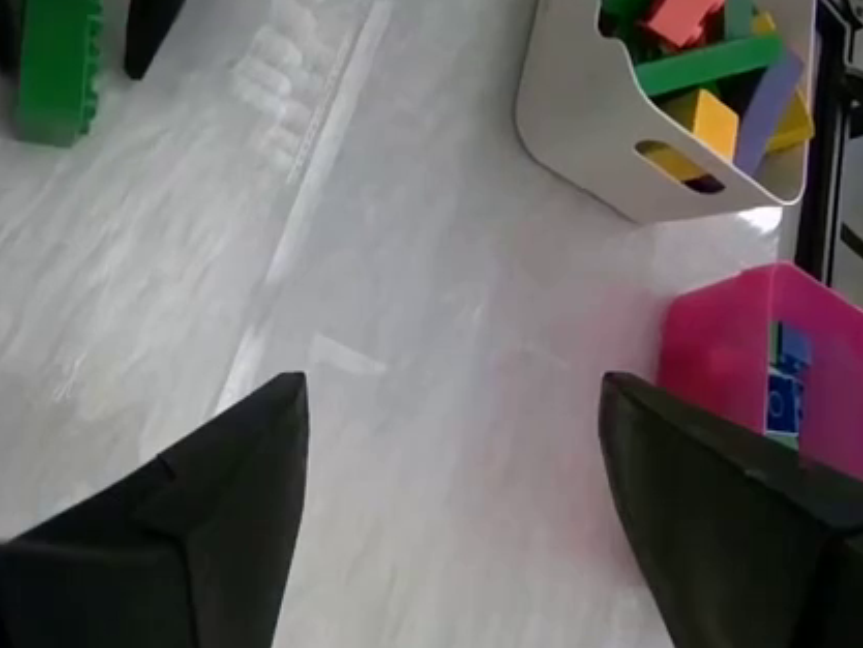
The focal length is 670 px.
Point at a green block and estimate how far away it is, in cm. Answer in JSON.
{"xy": [696, 67], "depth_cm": 30.6}
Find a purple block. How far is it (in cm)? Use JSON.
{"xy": [772, 96], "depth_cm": 33.2}
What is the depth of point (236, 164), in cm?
27.6
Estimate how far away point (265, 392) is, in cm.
9.9
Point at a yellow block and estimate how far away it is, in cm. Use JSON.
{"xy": [700, 110], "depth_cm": 31.2}
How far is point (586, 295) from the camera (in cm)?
37.0
